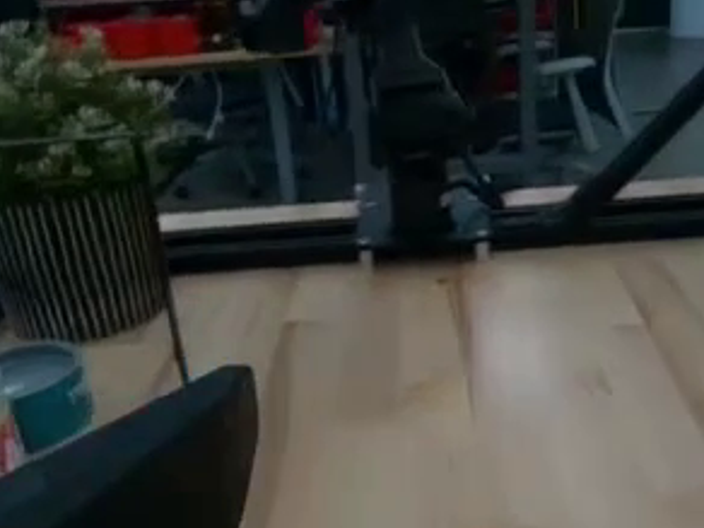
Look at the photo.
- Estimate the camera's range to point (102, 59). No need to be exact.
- 63 centimetres.
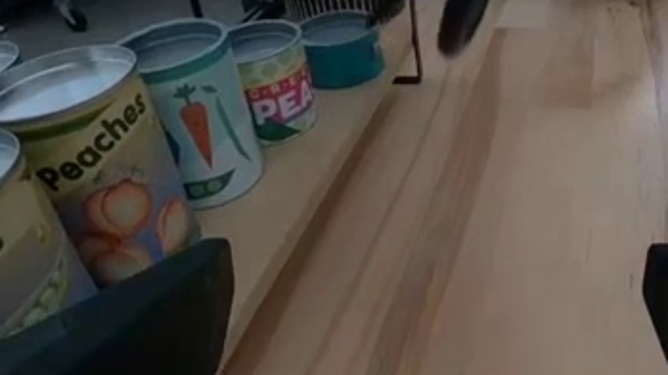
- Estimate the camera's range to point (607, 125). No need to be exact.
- 42 centimetres.
